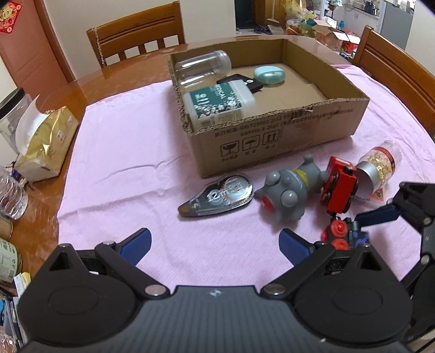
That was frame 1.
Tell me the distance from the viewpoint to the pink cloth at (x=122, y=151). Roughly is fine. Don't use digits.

Twenty-eight centimetres

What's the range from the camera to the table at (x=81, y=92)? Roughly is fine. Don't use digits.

Forty-three centimetres

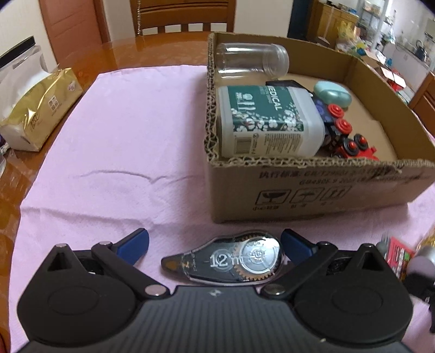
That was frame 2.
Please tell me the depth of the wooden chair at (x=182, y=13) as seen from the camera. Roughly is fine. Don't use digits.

Fifty-three centimetres

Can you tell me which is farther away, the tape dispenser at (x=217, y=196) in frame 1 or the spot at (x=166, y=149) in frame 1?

The spot at (x=166, y=149) in frame 1

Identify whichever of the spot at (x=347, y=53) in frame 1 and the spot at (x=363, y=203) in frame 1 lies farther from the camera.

The spot at (x=347, y=53) in frame 1

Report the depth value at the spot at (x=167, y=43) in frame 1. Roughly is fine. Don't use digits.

One hundred sixty-seven centimetres

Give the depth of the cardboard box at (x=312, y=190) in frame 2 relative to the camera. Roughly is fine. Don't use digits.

Twelve centimetres

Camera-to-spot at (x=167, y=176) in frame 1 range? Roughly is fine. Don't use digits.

Twenty-five centimetres

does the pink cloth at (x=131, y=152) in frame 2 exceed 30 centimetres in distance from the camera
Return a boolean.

False

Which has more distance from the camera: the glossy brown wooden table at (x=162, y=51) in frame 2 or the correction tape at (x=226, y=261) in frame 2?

The glossy brown wooden table

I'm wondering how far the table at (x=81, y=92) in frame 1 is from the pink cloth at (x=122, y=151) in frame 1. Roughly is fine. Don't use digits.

Thirty-four centimetres

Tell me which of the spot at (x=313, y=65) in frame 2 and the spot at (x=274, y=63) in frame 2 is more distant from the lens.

The spot at (x=313, y=65) in frame 2

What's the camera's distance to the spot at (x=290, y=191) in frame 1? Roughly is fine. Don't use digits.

Nineteen centimetres

